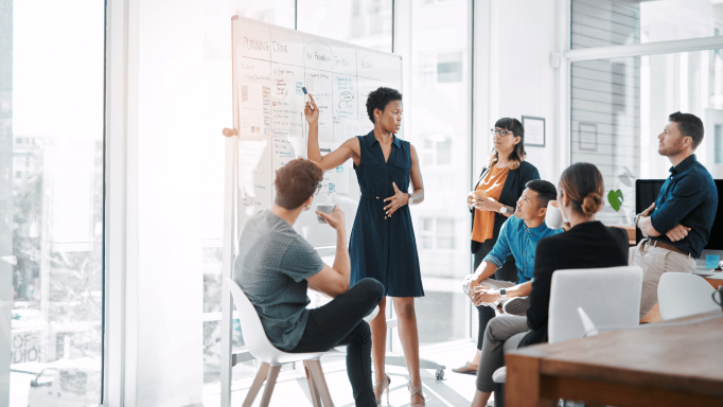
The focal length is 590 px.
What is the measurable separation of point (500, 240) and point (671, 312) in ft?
2.54

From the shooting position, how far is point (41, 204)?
264cm

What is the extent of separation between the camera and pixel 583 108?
214 inches

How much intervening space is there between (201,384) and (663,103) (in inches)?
172

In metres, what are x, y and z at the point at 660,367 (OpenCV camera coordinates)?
(0.50, 0.27, 0.99)

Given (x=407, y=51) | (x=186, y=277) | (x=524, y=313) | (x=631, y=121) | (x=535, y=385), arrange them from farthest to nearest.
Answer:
(x=631, y=121), (x=407, y=51), (x=186, y=277), (x=524, y=313), (x=535, y=385)

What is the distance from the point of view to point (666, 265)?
9.70 feet

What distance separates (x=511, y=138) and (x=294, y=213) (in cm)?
162

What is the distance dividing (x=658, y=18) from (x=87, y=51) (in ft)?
15.0

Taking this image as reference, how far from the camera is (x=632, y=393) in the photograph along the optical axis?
100cm

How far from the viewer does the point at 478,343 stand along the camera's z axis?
3639mm

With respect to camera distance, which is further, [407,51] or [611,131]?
[611,131]

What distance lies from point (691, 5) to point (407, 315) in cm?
388

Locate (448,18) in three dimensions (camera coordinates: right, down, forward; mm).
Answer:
(709, -1501, 4793)

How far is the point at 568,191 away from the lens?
198 cm

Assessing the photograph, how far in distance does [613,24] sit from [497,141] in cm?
271

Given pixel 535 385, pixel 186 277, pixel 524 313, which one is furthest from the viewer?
pixel 186 277

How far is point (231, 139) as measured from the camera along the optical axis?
277 centimetres

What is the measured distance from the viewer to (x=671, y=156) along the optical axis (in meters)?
3.01

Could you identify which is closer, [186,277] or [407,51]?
[186,277]

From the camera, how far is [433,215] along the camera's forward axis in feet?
15.6

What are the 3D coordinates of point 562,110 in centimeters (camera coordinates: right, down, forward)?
(184, -85, 542)
